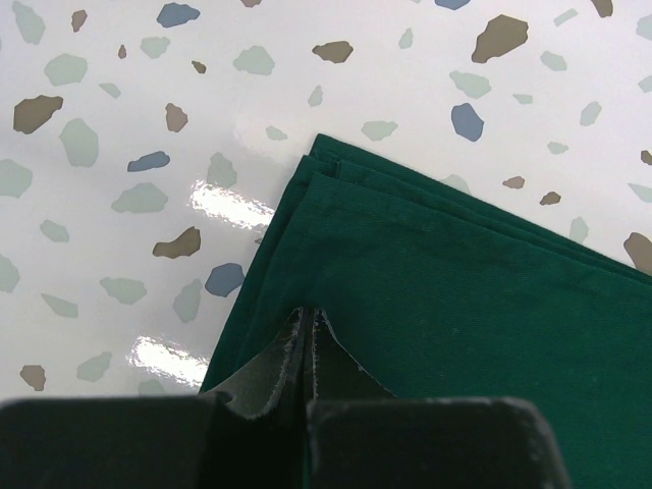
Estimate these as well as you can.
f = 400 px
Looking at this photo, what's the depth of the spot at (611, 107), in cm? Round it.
The depth is 16cm.
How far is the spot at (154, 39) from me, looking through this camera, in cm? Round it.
That's 15cm.
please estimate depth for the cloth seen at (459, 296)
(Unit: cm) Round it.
Close to 16cm.
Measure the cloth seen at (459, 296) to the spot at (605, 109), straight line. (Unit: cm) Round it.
Looks like 10cm.
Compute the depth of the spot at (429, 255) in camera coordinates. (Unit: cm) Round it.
I'd estimate 16cm.
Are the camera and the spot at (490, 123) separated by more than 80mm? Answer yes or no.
yes
